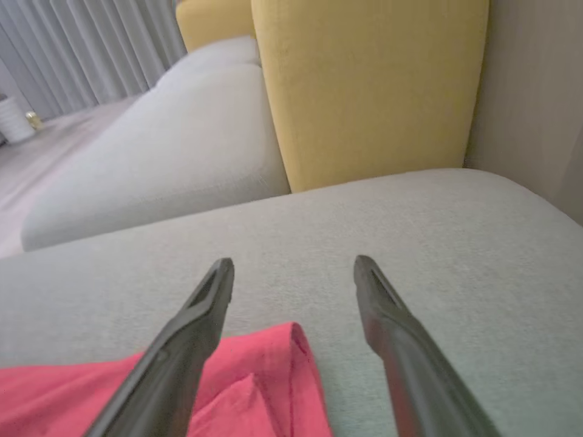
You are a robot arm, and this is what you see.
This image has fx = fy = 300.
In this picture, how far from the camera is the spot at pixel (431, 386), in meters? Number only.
0.059

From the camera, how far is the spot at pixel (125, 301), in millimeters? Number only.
283

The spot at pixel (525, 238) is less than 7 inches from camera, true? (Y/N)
N

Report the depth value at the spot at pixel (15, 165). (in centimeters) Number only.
221.5

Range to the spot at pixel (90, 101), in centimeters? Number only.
337.0

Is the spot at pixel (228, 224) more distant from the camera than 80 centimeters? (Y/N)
N

